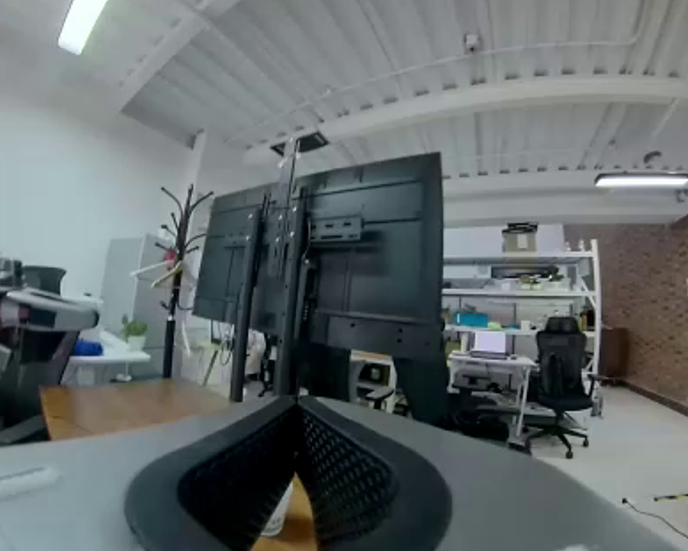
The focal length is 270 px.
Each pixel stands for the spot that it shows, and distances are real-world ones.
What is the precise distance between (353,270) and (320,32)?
174.5cm

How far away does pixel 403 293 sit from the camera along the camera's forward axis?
2.680ft

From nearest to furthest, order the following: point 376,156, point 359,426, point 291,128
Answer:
point 359,426 → point 291,128 → point 376,156

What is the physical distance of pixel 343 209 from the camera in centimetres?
96.4

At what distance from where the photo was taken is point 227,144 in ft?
8.995

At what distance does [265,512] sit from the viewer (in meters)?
0.082

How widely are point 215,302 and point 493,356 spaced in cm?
272.7

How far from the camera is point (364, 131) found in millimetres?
2292

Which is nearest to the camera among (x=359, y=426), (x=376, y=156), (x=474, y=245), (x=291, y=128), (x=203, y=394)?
(x=359, y=426)

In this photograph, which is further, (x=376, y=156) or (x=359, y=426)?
(x=376, y=156)

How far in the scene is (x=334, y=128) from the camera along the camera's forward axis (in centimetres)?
236.9

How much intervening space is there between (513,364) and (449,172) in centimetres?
236.0

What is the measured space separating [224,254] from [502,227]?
11.283 feet

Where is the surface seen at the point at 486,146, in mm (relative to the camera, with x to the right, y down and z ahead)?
(1569, -1372, 2605)

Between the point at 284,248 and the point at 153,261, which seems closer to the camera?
the point at 284,248

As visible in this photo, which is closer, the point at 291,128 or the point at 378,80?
the point at 378,80

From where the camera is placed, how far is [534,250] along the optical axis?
2.768 metres

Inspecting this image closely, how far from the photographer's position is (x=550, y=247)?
3112 mm

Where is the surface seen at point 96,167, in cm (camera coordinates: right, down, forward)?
(-215.5, -98.1, 165.9)

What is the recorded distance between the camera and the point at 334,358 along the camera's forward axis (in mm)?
1326

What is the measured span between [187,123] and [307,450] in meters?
3.298

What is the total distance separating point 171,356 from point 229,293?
52.9 centimetres

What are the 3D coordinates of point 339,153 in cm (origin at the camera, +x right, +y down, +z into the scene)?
(-2.6, -138.3, 286.6)
